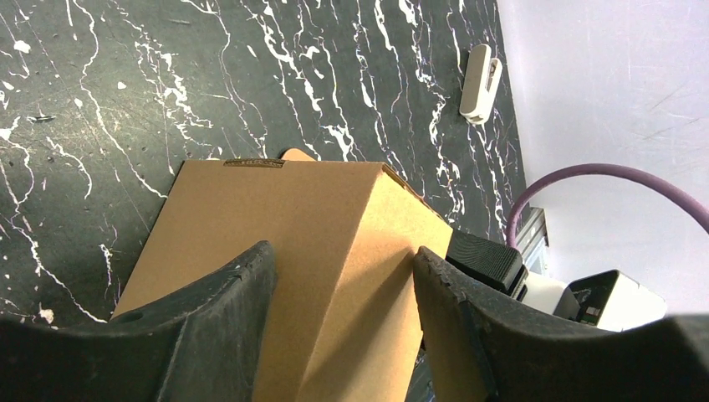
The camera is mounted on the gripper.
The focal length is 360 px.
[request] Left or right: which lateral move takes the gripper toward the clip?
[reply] right
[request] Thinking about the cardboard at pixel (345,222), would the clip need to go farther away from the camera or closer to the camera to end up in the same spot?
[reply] closer
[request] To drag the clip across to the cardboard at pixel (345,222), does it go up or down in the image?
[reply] down
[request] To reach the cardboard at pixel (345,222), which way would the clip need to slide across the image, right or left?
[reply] left
